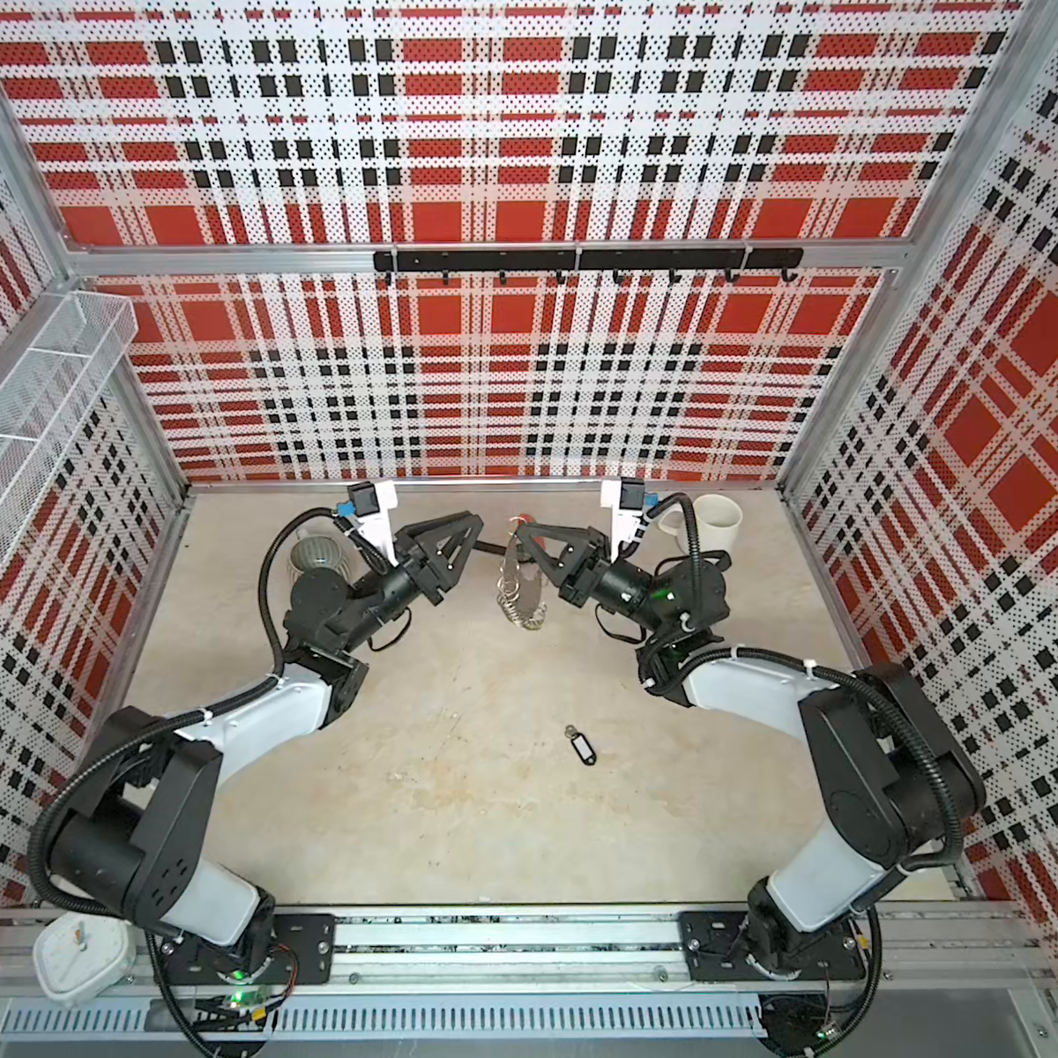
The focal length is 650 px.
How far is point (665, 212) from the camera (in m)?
0.896
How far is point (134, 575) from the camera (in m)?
1.142
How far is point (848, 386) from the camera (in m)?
1.070
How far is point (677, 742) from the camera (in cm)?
92.2
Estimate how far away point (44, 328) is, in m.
0.840
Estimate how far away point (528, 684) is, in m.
0.980
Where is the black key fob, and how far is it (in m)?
(578, 741), 0.908 m
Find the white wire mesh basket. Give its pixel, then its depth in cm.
(32, 414), 80.3 cm
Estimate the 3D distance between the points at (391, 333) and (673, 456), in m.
0.594
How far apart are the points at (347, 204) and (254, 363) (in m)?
0.325
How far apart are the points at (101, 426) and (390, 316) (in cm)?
50.4
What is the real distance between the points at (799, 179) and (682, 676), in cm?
69.1
